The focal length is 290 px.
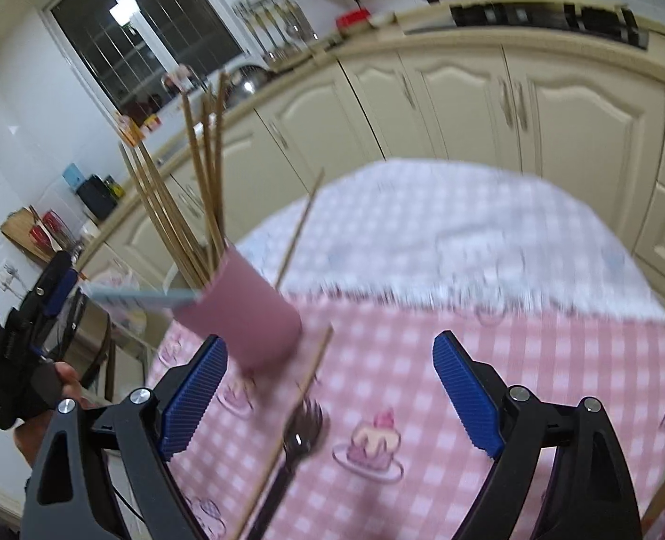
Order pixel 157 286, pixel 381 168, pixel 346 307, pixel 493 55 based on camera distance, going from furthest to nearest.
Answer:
pixel 157 286
pixel 493 55
pixel 381 168
pixel 346 307

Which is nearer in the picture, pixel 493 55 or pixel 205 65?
pixel 493 55

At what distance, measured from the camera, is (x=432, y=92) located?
0.758 meters

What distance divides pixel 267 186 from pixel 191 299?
110.6 cm

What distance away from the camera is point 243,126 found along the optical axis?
1024 millimetres

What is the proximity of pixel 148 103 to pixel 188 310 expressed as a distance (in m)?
1.724

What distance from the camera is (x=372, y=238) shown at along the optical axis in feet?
0.994

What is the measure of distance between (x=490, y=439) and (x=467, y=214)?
0.787ft

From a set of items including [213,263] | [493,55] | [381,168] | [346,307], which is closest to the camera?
[213,263]

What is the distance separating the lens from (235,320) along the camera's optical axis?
0.705ft

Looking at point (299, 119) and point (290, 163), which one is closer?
point (299, 119)

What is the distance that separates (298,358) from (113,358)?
0.944 metres

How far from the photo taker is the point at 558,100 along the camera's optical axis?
40.7 centimetres

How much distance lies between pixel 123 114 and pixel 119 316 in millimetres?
1153

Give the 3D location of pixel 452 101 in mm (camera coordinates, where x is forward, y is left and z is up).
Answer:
(717, -366, 504)

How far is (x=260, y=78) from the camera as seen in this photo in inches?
41.75

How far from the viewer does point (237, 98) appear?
3.596ft

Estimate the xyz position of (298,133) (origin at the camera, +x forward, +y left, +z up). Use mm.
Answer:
(1138, 146, 580)

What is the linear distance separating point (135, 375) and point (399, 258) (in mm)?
1112

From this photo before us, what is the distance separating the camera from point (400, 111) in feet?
3.224

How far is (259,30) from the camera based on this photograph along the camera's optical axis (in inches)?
47.55

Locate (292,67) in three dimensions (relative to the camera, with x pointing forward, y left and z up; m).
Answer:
(1.038, 0.176, 0.877)

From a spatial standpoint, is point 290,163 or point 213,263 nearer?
point 213,263
